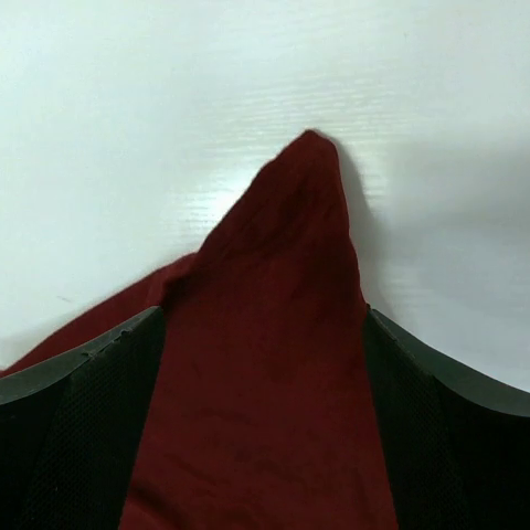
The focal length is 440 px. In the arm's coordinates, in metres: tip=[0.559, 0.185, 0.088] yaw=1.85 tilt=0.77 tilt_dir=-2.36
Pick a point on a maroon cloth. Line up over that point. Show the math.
Maroon cloth: pixel (269, 366)
Spot straight below the gripper: (322, 278)
Offset right in the image ≈ -0.029 m
Offset up in the image ≈ -0.050 m
Image right, in the arm's axes = (cos(yaw), sin(yaw)) = (cos(1.85), sin(1.85)) = (-0.276, 0.961)
Image up, in the arm's axes = (-sin(yaw), cos(yaw)) = (-0.961, -0.276)
Move = offset right × image right + offset up × image up = -0.029 × (-0.276, 0.961) + (-0.050) × (-0.961, -0.276) = (0.056, -0.014) m
Goal = tip + move = (0.559, 0.185) + (0.056, -0.014) = (0.615, 0.171) m
Distance to move = √(0.056² + (-0.014)²) = 0.058 m
Lined up already (within 0.02 m)? 0.058 ≥ 0.02, so no
